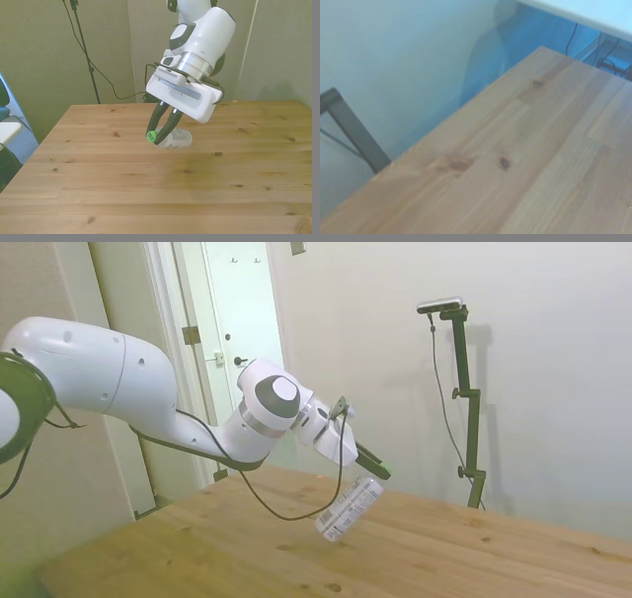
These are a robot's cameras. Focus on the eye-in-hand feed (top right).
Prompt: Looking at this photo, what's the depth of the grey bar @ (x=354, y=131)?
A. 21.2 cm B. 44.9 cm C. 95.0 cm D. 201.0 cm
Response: B.

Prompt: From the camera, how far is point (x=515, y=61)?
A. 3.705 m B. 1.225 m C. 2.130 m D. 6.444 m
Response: B.

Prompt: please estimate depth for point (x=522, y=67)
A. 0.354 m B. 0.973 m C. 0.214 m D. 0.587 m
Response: D.

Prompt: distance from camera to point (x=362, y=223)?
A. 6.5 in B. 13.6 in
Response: B.

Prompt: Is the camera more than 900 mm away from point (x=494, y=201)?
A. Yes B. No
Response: B.

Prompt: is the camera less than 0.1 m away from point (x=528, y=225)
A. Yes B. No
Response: B.

